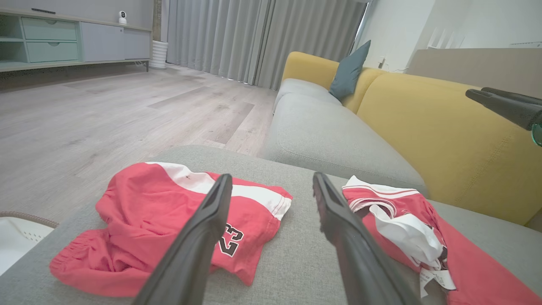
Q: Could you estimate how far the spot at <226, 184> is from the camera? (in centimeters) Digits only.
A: 9.6
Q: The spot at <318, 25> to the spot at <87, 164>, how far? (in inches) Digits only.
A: 140.2
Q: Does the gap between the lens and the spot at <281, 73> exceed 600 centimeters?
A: no
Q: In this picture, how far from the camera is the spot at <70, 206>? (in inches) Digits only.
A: 26.8
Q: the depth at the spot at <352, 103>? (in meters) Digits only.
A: 1.728
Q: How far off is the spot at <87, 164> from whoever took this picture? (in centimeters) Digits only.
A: 88.1
